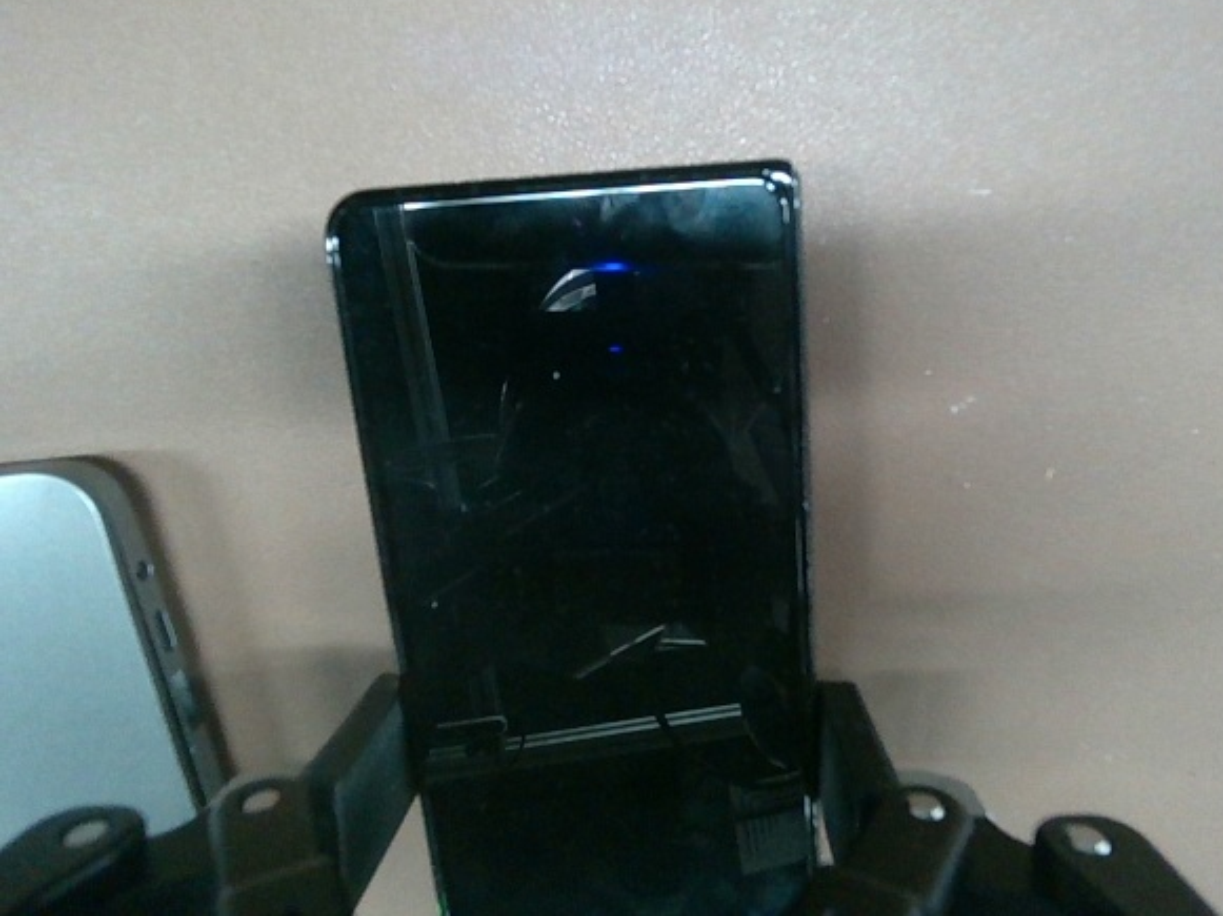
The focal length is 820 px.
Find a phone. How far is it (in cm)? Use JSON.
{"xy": [577, 384], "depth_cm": 12.5}
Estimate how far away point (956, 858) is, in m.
0.100
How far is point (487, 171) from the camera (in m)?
0.133
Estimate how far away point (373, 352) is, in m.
0.124
